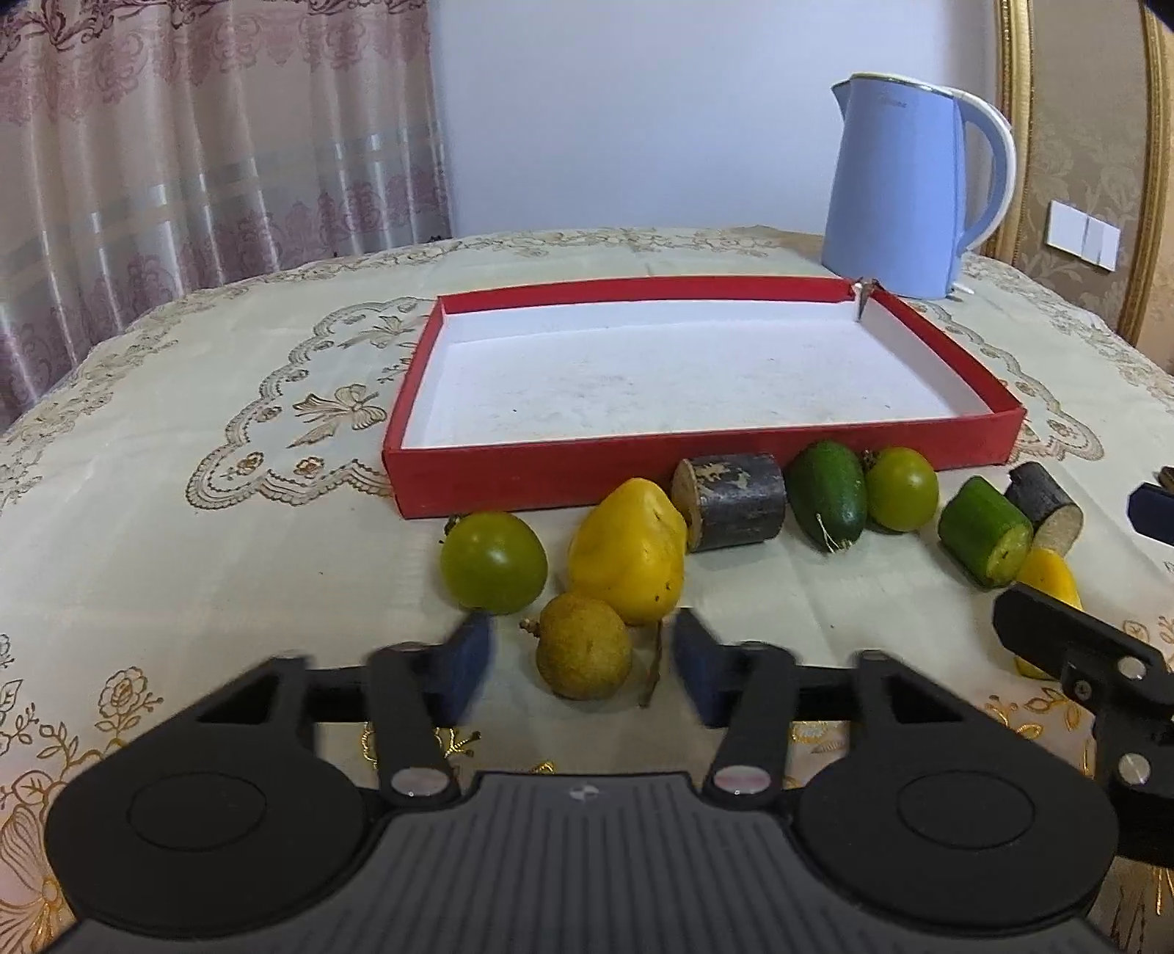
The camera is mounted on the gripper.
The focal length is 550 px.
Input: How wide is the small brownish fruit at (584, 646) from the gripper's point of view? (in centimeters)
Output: ~2.6 cm
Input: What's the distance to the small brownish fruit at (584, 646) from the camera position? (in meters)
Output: ~0.141 m
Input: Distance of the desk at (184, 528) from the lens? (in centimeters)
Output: ~21.9 cm
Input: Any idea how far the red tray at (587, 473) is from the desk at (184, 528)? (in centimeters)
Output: ~20.0 cm
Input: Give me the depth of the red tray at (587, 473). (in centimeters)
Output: ~20.9 cm
